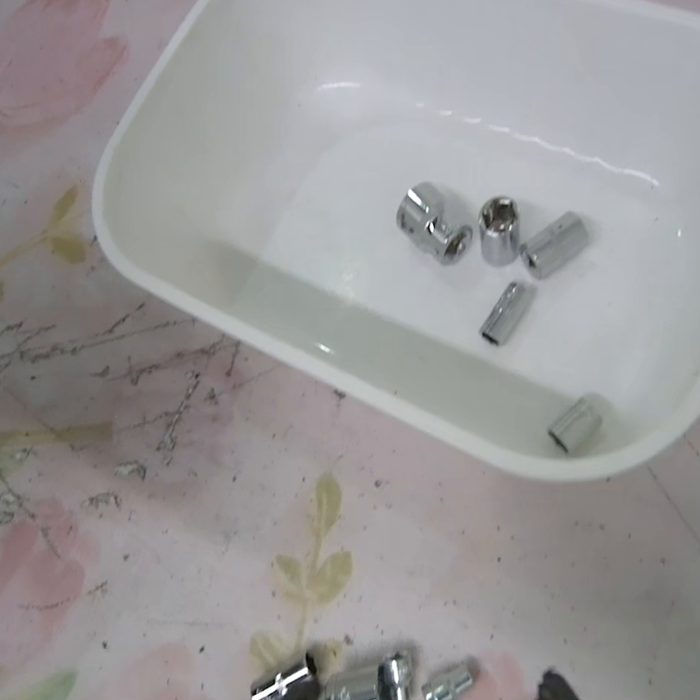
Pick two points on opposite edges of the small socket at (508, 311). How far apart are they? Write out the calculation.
Physical size ≈ 3.0 cm
Endpoints: (489, 342), (525, 284)
Size in pixels = √((525 − 489)² + (342 − 284)²) = 68 px
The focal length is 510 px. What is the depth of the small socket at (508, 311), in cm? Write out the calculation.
Depth = focal length × physical size / size in pixels = 510 × 3.0 / 68 = 22.5 cm
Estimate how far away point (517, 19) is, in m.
0.203
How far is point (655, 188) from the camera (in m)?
0.234
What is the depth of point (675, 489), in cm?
20.6
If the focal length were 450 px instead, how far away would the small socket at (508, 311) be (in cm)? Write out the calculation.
Depth = focal length × physical size / size in pixels = 450 × 3.0 / 68 = 19.9 cm
